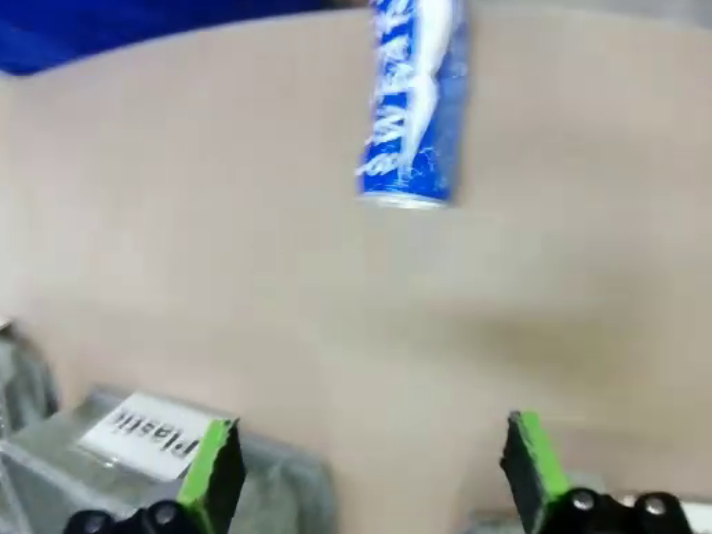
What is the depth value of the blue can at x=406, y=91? 25.3 centimeters
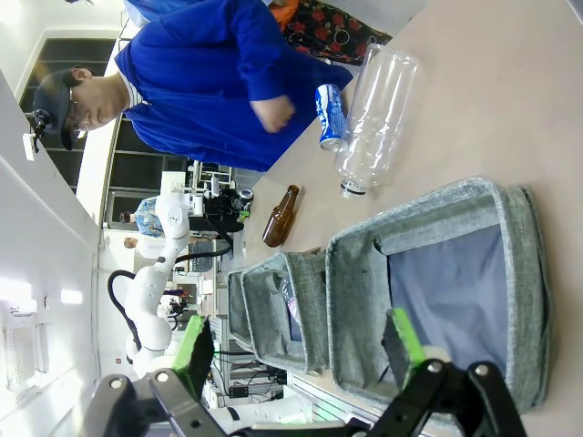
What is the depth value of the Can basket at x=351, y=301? 47.1 centimeters
